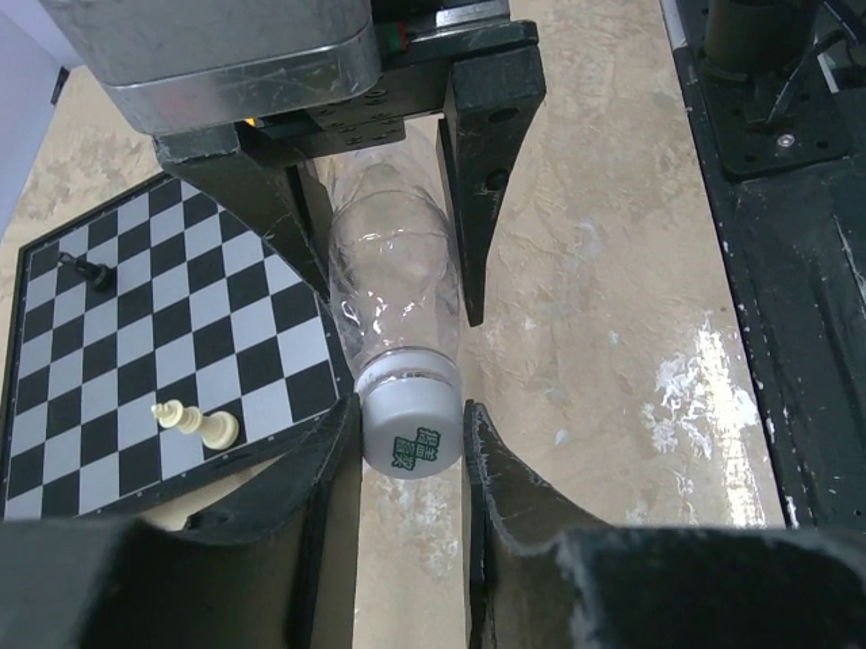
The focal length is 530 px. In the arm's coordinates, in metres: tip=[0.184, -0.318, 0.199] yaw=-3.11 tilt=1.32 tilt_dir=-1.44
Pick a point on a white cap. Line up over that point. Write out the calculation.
White cap: pixel (413, 413)
Spot straight below the gripper: (412, 415)
Offset right in the picture ≈ 0.005 m
Offset up in the picture ≈ -0.002 m
Picture right, in the arm's axes = (cos(yaw), sin(yaw)) = (cos(-3.11), sin(-3.11)) = (-1.000, -0.032)
Picture up, in the arm's axes = (-sin(yaw), cos(yaw)) = (0.032, -1.000)
Move = offset right × picture right + offset up × picture up = 0.005 × (-1.000, -0.032) + (-0.002) × (0.032, -1.000) = (-0.005, 0.002) m
Goal = tip + move = (0.184, -0.318) + (-0.005, 0.002) = (0.179, -0.316) m
Distance to move = √((-0.005)² + 0.002²) = 0.005 m
Lined up already (within 0.02 m)? 0.005 < 0.02, so yes
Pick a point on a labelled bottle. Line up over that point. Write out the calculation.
Labelled bottle: pixel (395, 283)
Spot straight below the gripper: (412, 415)
Offset right in the picture ≈ -0.005 m
Offset up in the picture ≈ 0.042 m
Picture right, in the arm's axes = (cos(yaw), sin(yaw)) = (cos(-3.11), sin(-3.11)) = (-1.000, -0.032)
Picture up, in the arm's axes = (-sin(yaw), cos(yaw)) = (0.032, -1.000)
Move = offset right × picture right + offset up × picture up = -0.005 × (-1.000, -0.032) + 0.042 × (0.032, -1.000) = (0.006, -0.042) m
Goal = tip + move = (0.184, -0.318) + (0.006, -0.042) = (0.190, -0.360) m
Distance to move = √(0.006² + (-0.042)²) = 0.042 m
Lined up already (within 0.02 m)? 0.042 ≥ 0.02, so no
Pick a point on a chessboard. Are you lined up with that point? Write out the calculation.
Chessboard: pixel (206, 323)
Spot straight below the gripper: (412, 415)
Offset right in the picture ≈ -0.237 m
Offset up in the picture ≈ 0.140 m
Picture right, in the arm's axes = (cos(yaw), sin(yaw)) = (cos(-3.11), sin(-3.11)) = (-1.000, -0.032)
Picture up, in the arm's axes = (-sin(yaw), cos(yaw)) = (0.032, -1.000)
Move = offset right × picture right + offset up × picture up = -0.237 × (-1.000, -0.032) + 0.140 × (0.032, -1.000) = (0.241, -0.132) m
Goal = tip + move = (0.184, -0.318) + (0.241, -0.132) = (0.425, -0.450) m
Distance to move = √(0.241² + (-0.132)²) = 0.275 m
Lined up (within 0.02 m)? 0.275 ≥ 0.02, so no
